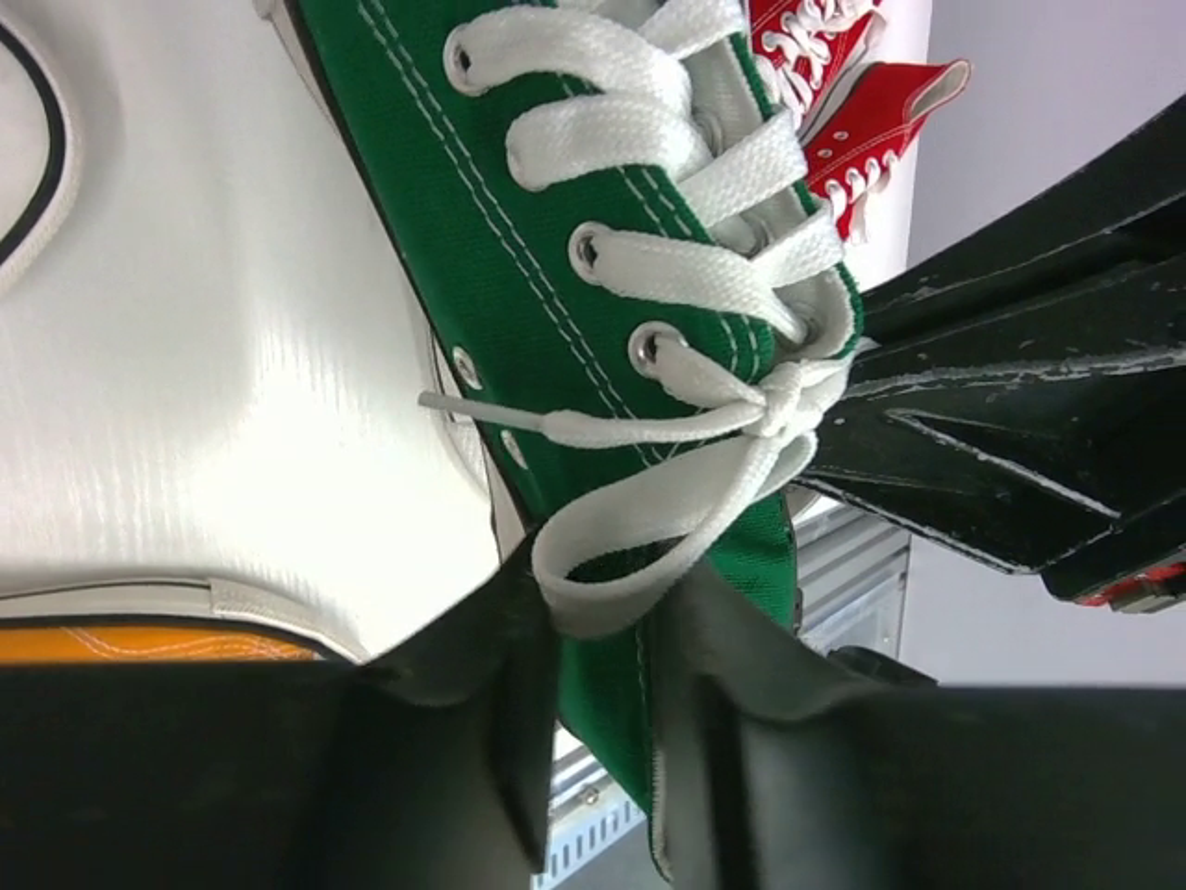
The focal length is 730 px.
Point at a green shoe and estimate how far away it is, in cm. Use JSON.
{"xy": [582, 167], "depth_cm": 10.6}
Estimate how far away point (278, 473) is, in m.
0.282
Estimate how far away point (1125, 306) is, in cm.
10.8
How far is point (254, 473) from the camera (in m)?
0.275
